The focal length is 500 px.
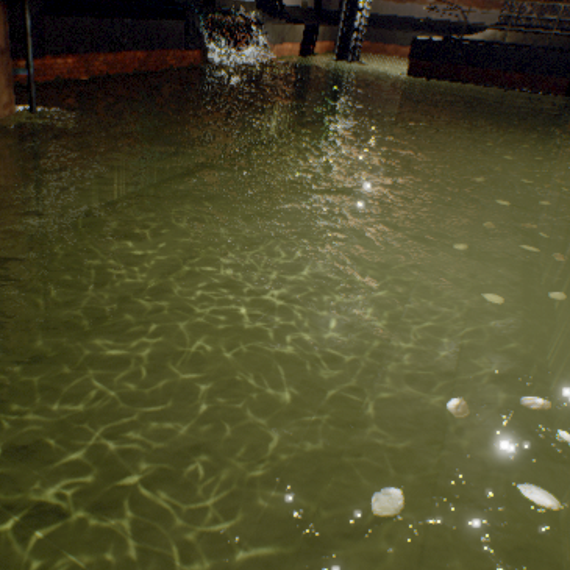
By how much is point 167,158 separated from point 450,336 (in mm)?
8841

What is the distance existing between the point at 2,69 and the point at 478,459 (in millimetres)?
8316

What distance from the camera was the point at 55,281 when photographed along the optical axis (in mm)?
9528

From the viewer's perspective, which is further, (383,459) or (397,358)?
(397,358)

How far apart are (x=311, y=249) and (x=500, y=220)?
6.56 metres

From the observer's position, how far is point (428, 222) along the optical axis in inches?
667

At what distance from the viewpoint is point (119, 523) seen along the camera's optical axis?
5996 millimetres

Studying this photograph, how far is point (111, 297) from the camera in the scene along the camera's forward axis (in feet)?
32.4

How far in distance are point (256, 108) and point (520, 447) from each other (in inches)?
593

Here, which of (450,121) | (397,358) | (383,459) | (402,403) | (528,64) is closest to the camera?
(383,459)

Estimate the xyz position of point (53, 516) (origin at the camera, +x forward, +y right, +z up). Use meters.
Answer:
(5.81, -2.81, -2.79)

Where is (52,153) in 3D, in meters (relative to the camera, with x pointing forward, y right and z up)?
(9.81, -4.94, 2.78)

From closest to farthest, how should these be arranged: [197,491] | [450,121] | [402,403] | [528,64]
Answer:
1. [197,491]
2. [402,403]
3. [528,64]
4. [450,121]

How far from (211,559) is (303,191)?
1384 cm

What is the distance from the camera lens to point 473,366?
9467 mm

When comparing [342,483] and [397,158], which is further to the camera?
[397,158]

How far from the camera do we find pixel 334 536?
20.7ft

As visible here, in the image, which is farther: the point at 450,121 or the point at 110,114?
the point at 450,121

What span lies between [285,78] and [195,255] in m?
11.5

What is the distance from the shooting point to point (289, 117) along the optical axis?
2243 centimetres

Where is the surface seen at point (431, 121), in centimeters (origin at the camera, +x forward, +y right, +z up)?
(1864, 505, 589)

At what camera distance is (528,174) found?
60.2 ft

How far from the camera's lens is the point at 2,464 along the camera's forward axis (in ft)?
20.5
